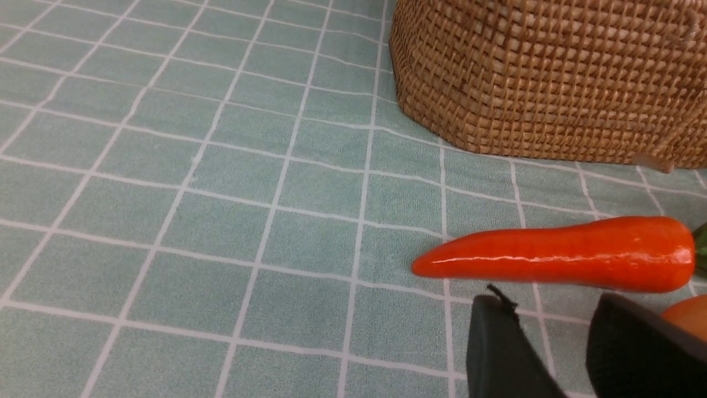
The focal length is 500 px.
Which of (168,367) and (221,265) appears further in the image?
(221,265)

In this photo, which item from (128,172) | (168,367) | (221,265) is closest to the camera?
(168,367)

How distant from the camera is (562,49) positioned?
0.28 metres

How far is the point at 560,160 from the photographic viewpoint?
1.116 ft

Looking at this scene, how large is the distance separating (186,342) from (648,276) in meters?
0.21

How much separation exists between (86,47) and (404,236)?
0.24m

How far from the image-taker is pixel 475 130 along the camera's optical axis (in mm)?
312

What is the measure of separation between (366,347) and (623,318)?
0.427 ft

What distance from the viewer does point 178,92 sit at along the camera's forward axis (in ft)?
1.03

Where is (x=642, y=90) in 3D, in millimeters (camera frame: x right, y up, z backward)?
(171, 69, -302)

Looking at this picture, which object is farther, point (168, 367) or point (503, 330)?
point (168, 367)

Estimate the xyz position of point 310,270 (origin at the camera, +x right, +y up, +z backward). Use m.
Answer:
(-0.022, -0.031, -0.239)

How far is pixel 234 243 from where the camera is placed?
0.24 meters

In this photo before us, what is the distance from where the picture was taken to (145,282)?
0.22m

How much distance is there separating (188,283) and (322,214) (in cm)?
7.7

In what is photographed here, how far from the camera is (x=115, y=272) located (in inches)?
8.63

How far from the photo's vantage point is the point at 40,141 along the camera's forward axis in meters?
0.26

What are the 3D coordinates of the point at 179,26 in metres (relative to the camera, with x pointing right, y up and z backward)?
(-0.131, 0.132, -0.368)

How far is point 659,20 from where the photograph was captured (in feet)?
0.90

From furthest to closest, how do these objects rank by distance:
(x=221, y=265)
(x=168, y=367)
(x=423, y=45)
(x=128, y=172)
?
(x=423, y=45)
(x=128, y=172)
(x=221, y=265)
(x=168, y=367)

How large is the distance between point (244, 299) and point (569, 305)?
16.0 centimetres

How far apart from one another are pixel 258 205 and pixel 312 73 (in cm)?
13.6

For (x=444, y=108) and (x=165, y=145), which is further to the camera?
(x=444, y=108)
